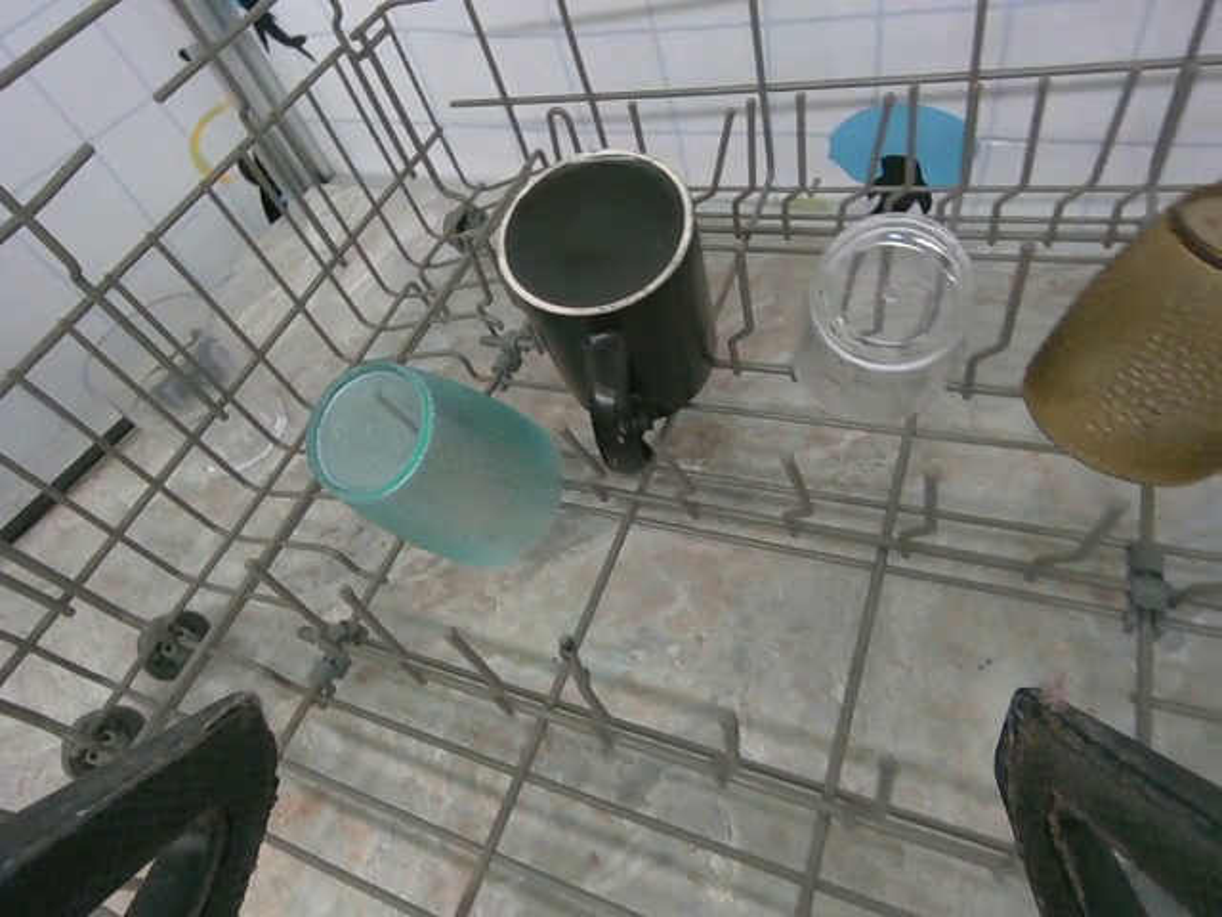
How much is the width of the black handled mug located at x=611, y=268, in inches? approx. 2.9 in
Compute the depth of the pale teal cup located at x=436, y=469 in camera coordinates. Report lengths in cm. approx. 27.1 cm
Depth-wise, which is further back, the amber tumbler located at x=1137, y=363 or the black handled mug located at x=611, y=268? the black handled mug
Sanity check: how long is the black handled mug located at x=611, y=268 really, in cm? approx. 12.1 cm
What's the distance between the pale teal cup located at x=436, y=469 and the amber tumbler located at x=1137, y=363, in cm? approx. 23.6 cm
